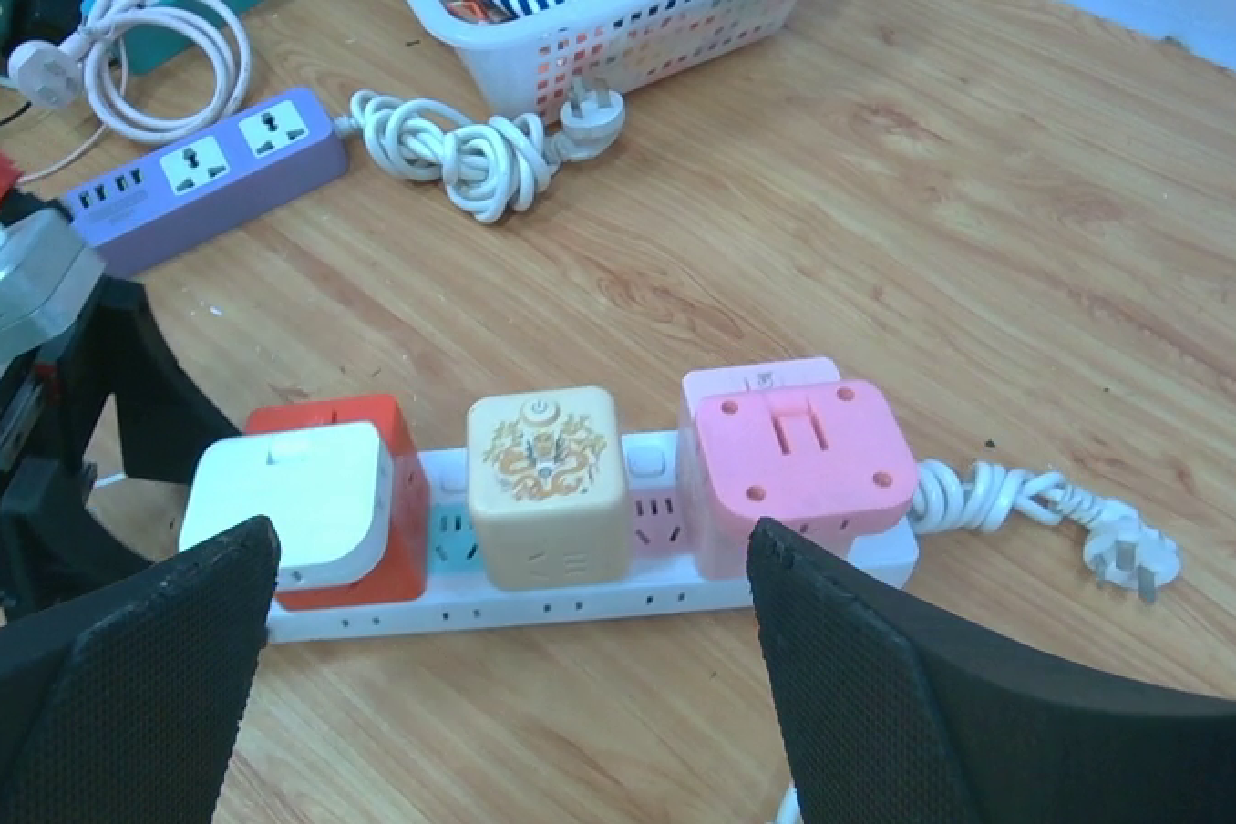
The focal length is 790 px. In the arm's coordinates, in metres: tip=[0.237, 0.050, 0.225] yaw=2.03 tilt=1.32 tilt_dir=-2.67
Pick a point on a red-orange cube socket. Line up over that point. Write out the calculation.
Red-orange cube socket: pixel (396, 582)
Where the gripper would land: (545, 692)
Offset right in the image ≈ -0.055 m
Offset up in the image ≈ 0.032 m
Image right, in the arm's axes = (cos(yaw), sin(yaw)) = (cos(2.03), sin(2.03)) = (-0.443, 0.896)
Image up, in the arm's axes = (-sin(yaw), cos(yaw)) = (-0.896, -0.443)
Move = offset right · image right + offset up · image up = -0.055 · (-0.443, 0.896) + 0.032 · (-0.896, -0.443) = (-0.004, -0.063) m
Goal = tip + move = (0.237, 0.050) + (-0.004, -0.063) = (0.233, -0.013) m
Length of the move = √((-0.004)² + (-0.063)²) = 0.063 m
Lined up to begin with (within 0.02 m)? 0.063 ≥ 0.02, so no
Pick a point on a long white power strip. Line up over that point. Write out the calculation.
Long white power strip: pixel (460, 606)
Where the gripper would land: (545, 692)
Offset right in the image ≈ -0.033 m
Offset up in the image ≈ 0.026 m
Image right, in the arm's axes = (cos(yaw), sin(yaw)) = (cos(2.03), sin(2.03)) = (-0.443, 0.896)
Image up, in the arm's axes = (-sin(yaw), cos(yaw)) = (-0.896, -0.443)
Move = offset right · image right + offset up · image up = -0.033 · (-0.443, 0.896) + 0.026 · (-0.896, -0.443) = (-0.009, -0.041) m
Goal = tip + move = (0.237, 0.050) + (-0.009, -0.041) = (0.228, 0.009) m
Length of the move = √((-0.009)² + (-0.041)²) = 0.042 m
Lined up to begin with (within 0.02 m)? 0.042 ≥ 0.02, so no
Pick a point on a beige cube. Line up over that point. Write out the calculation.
Beige cube: pixel (551, 509)
Where the gripper would land: (545, 692)
Offset right in the image ≈ 0.005 m
Offset up in the image ≈ 0.042 m
Image right, in the arm's axes = (cos(yaw), sin(yaw)) = (cos(2.03), sin(2.03)) = (-0.443, 0.896)
Image up, in the arm's axes = (-sin(yaw), cos(yaw)) = (-0.896, -0.443)
Move = offset right · image right + offset up · image up = 0.005 · (-0.443, 0.896) + 0.042 · (-0.896, -0.443) = (-0.040, -0.014) m
Goal = tip + move = (0.237, 0.050) + (-0.040, -0.014) = (0.197, 0.036) m
Length of the move = √((-0.040)² + (-0.014)²) = 0.042 m
Lined up to begin with (within 0.02 m)? 0.042 ≥ 0.02, so no
